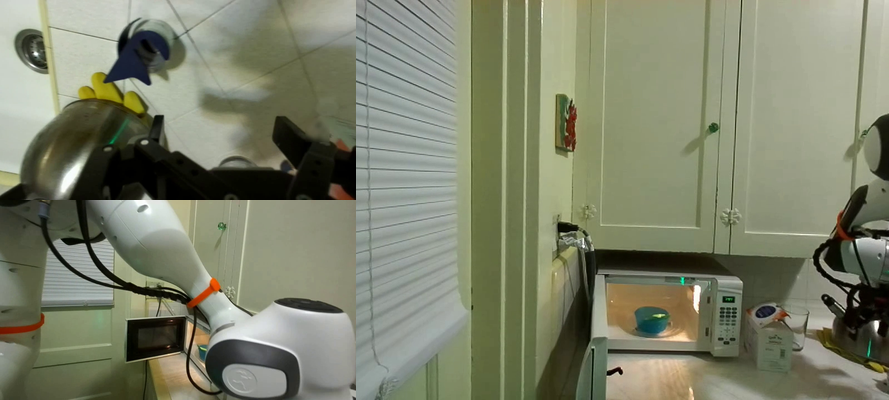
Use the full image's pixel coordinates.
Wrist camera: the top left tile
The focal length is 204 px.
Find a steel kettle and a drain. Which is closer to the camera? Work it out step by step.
Steel kettle: at (83, 147), depth ≈ 23.8 cm
Drain: at (31, 51), depth ≈ 46.4 cm
Comparison: 23.8 < 46.4
Answer: steel kettle
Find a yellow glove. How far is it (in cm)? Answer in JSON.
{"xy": [104, 88], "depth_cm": 30.8}
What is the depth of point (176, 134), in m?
0.357
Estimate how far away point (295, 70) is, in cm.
27.9
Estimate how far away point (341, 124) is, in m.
0.302
